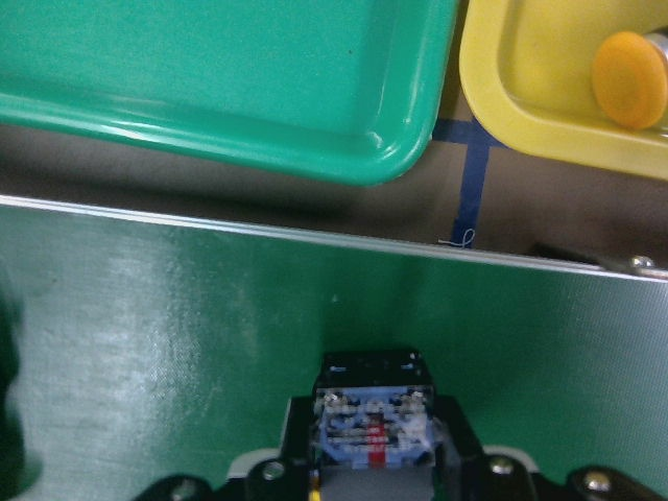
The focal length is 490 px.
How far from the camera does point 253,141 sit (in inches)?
7.61

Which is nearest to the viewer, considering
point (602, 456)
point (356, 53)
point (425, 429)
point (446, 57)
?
point (425, 429)

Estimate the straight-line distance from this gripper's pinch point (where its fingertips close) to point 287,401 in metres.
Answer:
0.03

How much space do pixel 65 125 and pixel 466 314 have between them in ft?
0.55

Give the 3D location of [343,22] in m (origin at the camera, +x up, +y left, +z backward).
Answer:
(0.097, -0.003, -0.207)

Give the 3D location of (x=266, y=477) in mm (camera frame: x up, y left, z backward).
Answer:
(-51, 16, -110)

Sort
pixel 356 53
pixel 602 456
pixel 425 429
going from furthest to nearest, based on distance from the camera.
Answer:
pixel 356 53 > pixel 602 456 > pixel 425 429

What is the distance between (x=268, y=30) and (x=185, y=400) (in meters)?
0.15

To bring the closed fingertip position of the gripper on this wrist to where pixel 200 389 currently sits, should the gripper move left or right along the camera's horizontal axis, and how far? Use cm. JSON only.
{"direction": "left", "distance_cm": 5.6}

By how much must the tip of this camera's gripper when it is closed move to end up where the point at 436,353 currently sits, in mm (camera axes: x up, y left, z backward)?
(24, -21, 2)

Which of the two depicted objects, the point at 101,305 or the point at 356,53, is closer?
the point at 101,305

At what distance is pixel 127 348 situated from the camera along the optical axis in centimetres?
15.9

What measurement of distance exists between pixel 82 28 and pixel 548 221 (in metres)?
0.22

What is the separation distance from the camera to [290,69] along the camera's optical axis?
210 millimetres

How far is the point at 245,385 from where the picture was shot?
16.0 centimetres

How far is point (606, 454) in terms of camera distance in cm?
16.4

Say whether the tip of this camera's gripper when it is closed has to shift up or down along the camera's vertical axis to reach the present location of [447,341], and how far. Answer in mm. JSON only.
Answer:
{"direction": "up", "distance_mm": 28}

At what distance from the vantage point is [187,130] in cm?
19.3

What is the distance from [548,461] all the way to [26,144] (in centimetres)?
24.8

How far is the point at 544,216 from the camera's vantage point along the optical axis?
221 mm

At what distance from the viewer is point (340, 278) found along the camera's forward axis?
0.505ft

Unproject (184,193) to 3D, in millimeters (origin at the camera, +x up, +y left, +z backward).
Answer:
(26, 69, -220)

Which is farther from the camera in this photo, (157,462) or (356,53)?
(356,53)

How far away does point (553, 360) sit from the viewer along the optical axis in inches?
6.24

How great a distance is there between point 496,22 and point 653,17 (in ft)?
0.28

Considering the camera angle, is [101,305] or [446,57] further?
[446,57]

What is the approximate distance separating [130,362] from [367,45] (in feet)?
0.52
